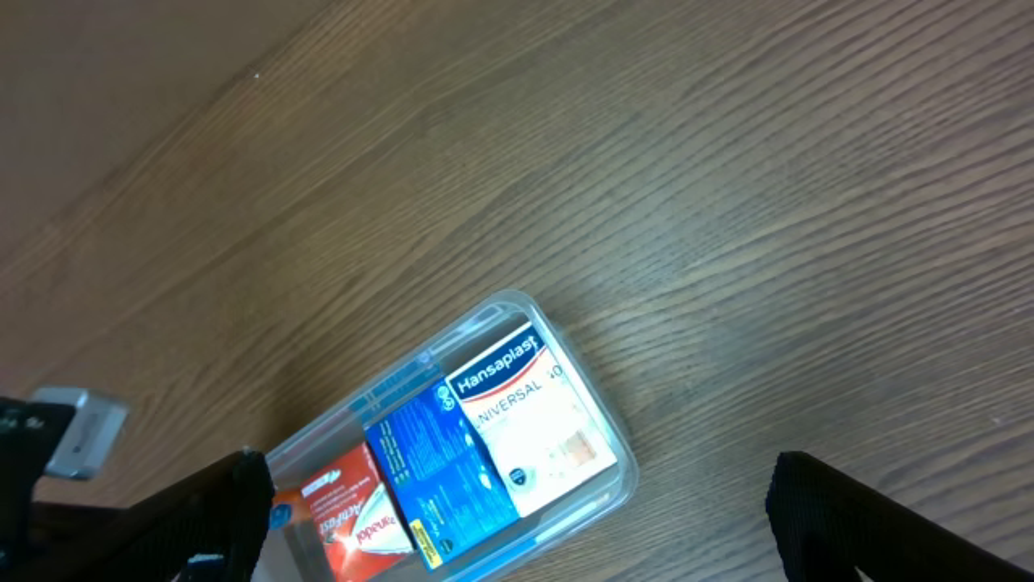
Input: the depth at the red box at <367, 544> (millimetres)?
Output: ~384 mm
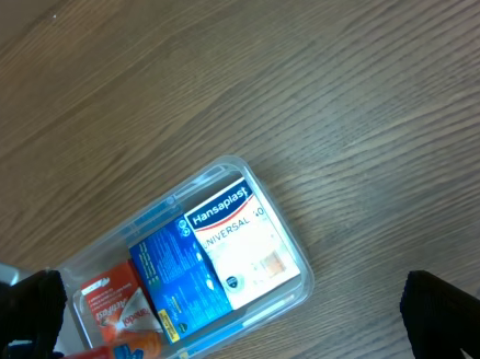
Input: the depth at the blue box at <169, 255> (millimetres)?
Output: ~378 mm
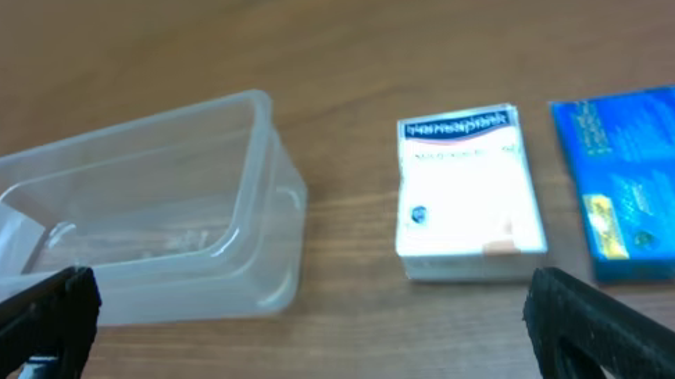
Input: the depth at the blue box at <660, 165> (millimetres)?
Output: ~241 mm
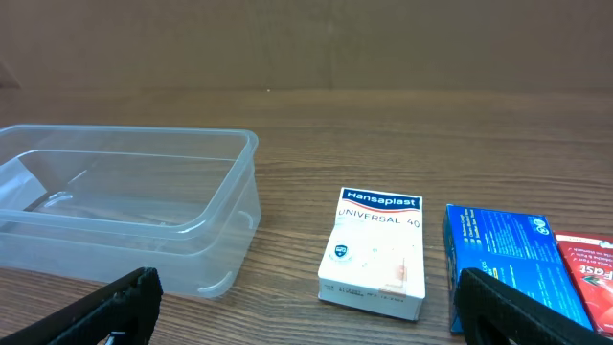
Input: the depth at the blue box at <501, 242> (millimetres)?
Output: ~253 mm
